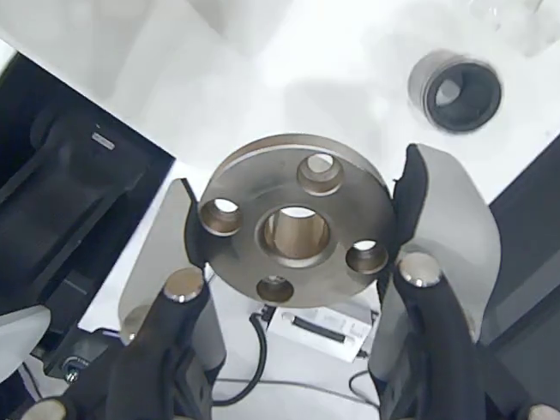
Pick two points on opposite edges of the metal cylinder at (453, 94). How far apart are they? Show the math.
Actual span ≈ 4.8 cm
Edges: (443, 130), (464, 56)
Span in pixels = √((464 − 443)² + (130 − 56)²) = 77 px
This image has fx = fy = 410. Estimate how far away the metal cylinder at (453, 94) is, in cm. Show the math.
Depth = focal length × actual span / span in pixels = 410 × 4.8 / 77 = 25.6 cm
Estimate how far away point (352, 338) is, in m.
1.086
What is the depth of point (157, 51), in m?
0.341
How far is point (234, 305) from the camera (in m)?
1.142
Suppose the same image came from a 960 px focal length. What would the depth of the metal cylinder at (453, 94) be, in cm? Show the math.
Depth = focal length × actual span / span in pixels = 960 × 4.8 / 77 = 59.8 cm
